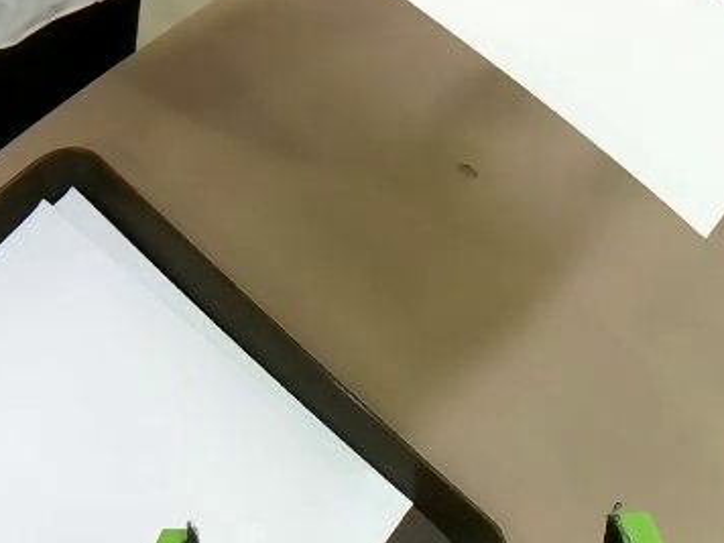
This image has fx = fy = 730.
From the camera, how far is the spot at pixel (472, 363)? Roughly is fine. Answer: About 50 cm from the camera.
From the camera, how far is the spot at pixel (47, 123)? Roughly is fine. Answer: About 48 cm from the camera.
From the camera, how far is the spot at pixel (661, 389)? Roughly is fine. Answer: About 54 cm from the camera.
